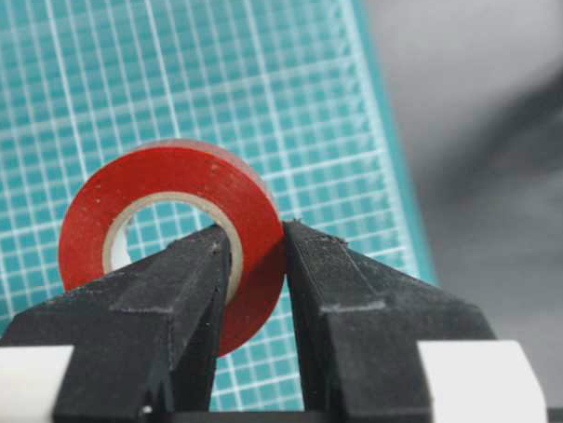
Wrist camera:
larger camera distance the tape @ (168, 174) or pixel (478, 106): pixel (478, 106)
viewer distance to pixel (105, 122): 29.6 cm
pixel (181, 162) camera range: 14.1 cm
